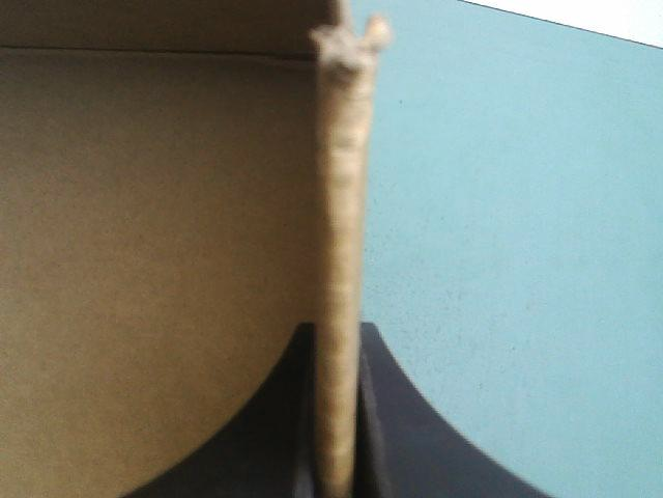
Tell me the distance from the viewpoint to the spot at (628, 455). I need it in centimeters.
41.3 centimeters.
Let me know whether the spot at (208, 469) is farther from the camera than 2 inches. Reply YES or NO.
YES.
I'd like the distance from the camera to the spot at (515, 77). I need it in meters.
0.515 meters.
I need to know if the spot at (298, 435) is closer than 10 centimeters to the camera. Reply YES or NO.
YES.
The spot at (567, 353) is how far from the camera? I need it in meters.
0.435 meters.
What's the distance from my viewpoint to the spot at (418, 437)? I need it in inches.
2.9 inches.
